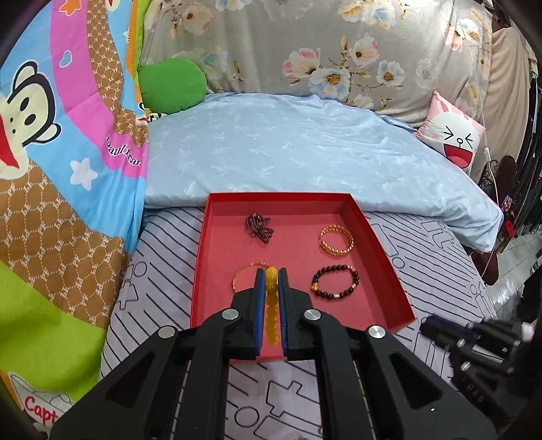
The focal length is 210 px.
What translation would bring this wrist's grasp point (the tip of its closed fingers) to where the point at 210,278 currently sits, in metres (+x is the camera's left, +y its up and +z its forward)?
(0.080, -0.042, 0.130)

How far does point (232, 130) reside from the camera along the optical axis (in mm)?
546

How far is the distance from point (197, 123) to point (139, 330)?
0.611 metres

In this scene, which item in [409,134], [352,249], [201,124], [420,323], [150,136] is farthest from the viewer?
[409,134]

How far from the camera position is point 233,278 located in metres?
0.265

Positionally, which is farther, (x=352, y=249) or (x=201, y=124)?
(x=201, y=124)

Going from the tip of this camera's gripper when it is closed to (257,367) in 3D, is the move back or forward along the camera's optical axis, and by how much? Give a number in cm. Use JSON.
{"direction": "forward", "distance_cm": 5.3}

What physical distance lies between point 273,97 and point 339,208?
0.747 m

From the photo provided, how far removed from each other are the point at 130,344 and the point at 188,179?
0.943ft

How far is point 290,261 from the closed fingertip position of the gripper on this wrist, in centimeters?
16.6

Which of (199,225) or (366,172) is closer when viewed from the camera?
(199,225)

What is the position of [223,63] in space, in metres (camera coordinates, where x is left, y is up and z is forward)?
(0.222, 0.738, 0.758)

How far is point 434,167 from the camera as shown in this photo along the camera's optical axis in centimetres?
58.7

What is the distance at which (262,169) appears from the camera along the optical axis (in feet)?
1.318

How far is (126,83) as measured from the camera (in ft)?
1.363

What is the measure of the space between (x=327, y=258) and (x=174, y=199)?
26.9cm

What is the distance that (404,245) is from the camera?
1.077 ft

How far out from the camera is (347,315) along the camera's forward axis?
23.2cm

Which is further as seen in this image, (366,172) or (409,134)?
(409,134)

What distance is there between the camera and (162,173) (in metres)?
0.365

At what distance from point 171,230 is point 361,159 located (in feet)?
1.547

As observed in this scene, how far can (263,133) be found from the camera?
54.6cm

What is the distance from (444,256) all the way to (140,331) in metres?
0.527

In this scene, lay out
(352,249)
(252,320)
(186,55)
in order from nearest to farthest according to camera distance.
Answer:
(252,320), (352,249), (186,55)

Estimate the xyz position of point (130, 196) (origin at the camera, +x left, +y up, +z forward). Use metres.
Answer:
(0.252, 0.042, 0.310)

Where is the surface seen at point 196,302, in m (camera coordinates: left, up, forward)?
(0.078, -0.086, 0.197)

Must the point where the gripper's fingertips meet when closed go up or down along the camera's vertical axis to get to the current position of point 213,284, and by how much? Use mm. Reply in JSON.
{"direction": "down", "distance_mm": 49}
